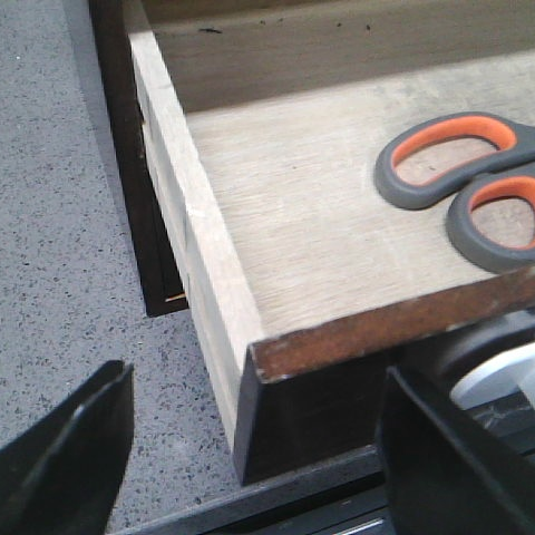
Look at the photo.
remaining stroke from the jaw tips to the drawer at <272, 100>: 18.5 centimetres.
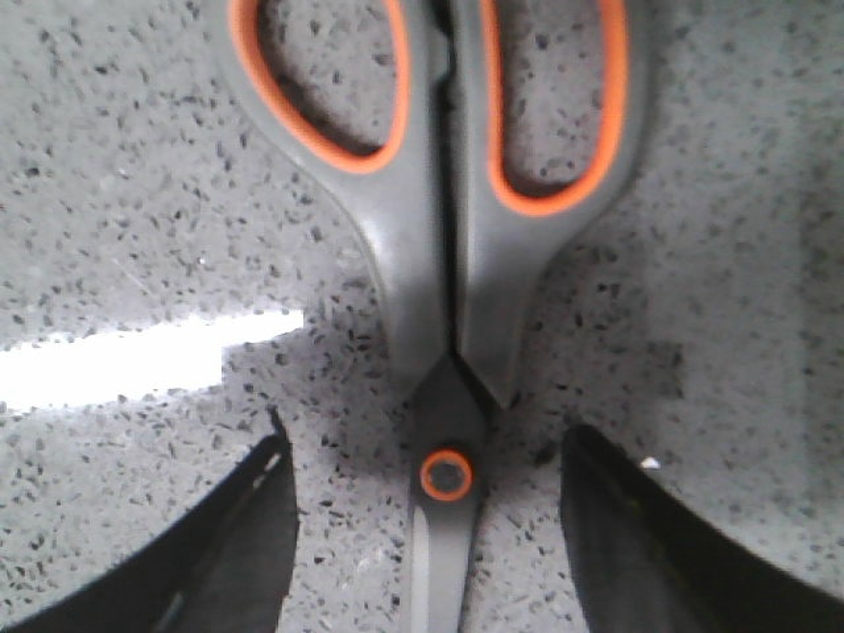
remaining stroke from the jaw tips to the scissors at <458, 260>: 2.1 centimetres.
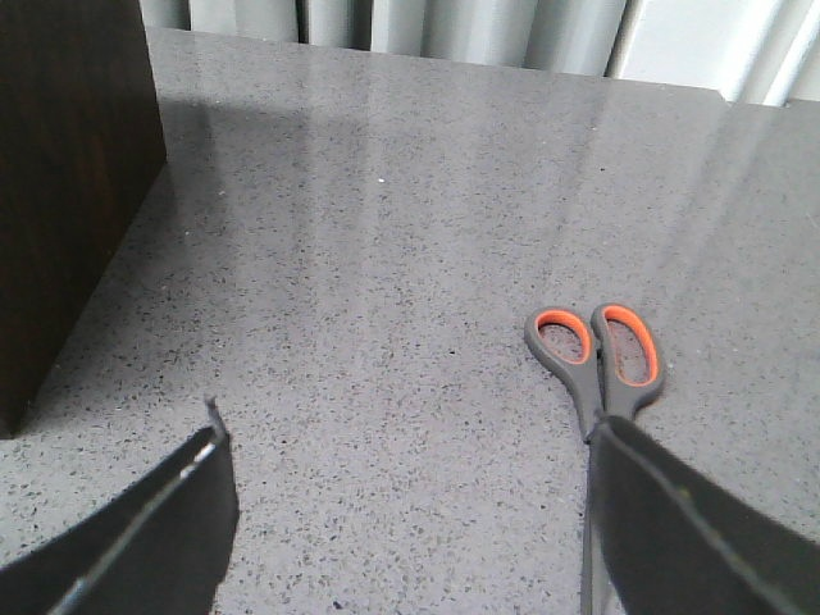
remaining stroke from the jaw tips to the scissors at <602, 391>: 20.7 centimetres.
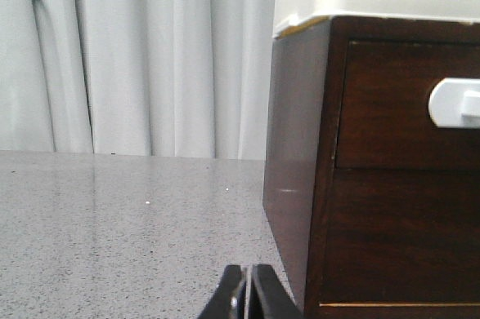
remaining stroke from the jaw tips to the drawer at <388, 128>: 16.1 centimetres.
